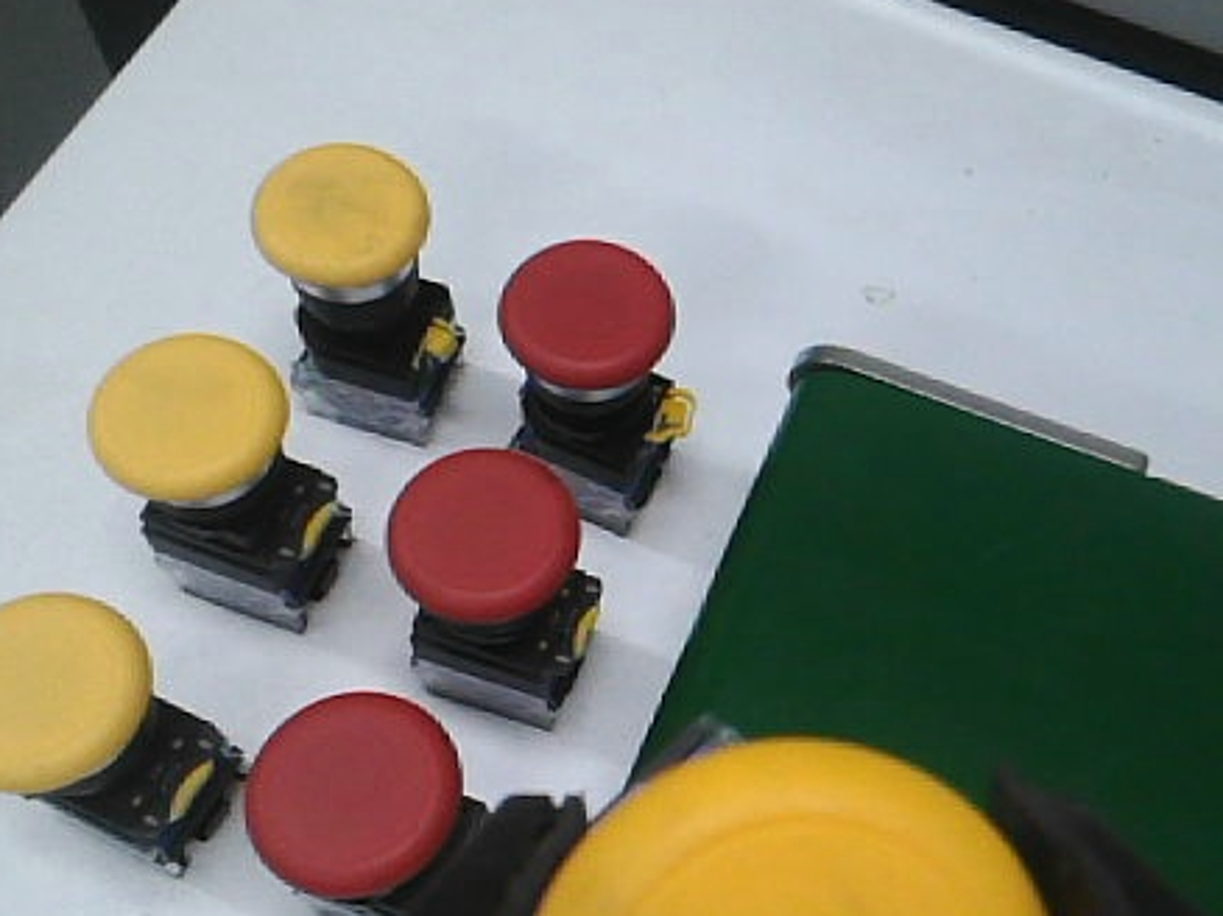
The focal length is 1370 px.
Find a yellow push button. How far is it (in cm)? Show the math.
Pixel: (339, 222)
Opposite edges: (252, 216), (428, 216)
Apparent size = 428 - 252 = 176 px
Physical size: about 3.7 cm
Depth = focal length * physical size / apparent size = 1370 * 3.7 / 176 = 28.8 cm
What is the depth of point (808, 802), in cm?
9.8
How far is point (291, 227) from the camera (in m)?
0.299
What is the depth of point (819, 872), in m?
0.095
